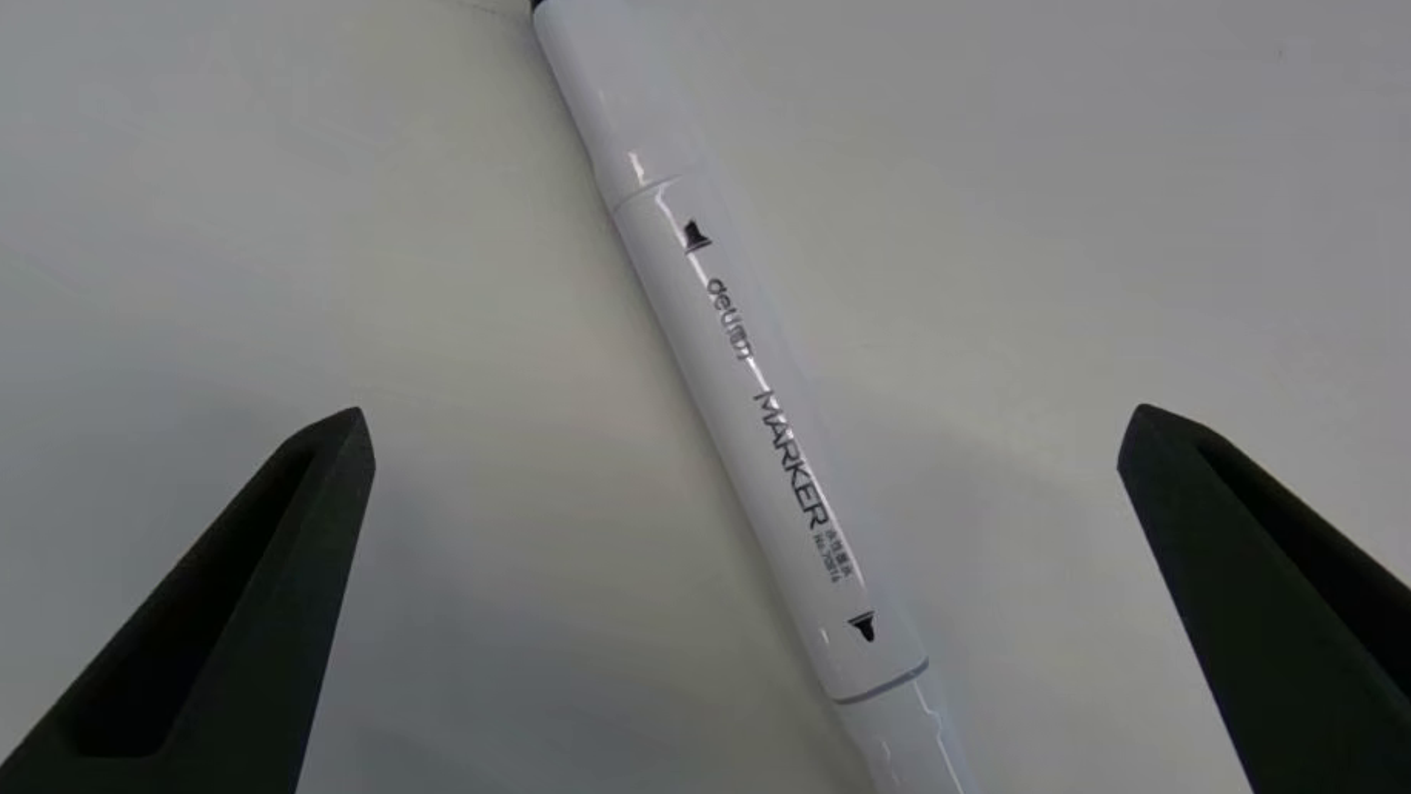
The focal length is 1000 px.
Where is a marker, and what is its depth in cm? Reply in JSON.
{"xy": [640, 136], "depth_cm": 14.4}
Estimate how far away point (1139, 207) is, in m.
0.165
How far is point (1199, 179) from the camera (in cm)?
16.6
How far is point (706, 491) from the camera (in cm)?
15.9
